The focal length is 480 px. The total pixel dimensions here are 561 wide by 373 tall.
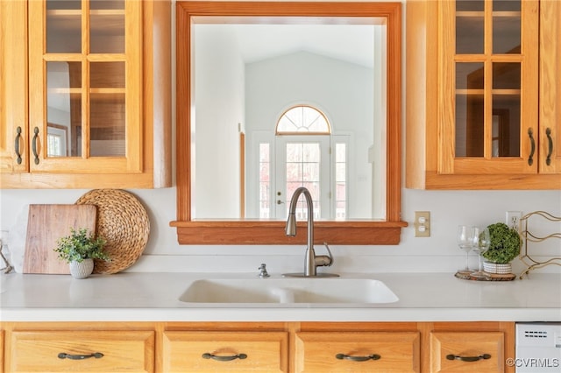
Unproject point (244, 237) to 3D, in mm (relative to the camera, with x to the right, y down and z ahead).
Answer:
(-150, 217, 2031)

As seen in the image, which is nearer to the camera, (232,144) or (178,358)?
(178,358)

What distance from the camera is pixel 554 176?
1.72 metres

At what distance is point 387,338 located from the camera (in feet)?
4.80

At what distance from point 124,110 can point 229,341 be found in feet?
2.89

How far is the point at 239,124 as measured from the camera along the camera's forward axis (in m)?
6.09

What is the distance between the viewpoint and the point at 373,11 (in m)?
2.03

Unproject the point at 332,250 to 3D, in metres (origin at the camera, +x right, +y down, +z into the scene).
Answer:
(0.22, 0.27, 2.04)

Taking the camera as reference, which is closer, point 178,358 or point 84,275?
point 178,358

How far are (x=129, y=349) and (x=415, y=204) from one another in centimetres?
127

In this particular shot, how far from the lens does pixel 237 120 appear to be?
585 centimetres

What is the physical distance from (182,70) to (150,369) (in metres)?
1.19

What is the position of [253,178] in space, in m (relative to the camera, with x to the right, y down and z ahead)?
(-0.41, -0.13, 7.36)

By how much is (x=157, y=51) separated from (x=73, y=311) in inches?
37.8

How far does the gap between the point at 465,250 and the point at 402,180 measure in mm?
388

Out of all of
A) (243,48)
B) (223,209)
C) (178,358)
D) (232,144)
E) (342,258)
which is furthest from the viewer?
(243,48)

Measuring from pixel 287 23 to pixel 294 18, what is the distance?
0.19 feet

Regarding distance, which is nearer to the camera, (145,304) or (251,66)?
(145,304)

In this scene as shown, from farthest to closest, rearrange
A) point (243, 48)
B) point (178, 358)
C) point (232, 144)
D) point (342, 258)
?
point (243, 48) > point (232, 144) > point (342, 258) > point (178, 358)

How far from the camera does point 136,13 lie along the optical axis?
1.69 m

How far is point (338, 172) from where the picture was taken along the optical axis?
7.54 metres

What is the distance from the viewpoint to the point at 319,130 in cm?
751

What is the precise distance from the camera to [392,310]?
146 centimetres
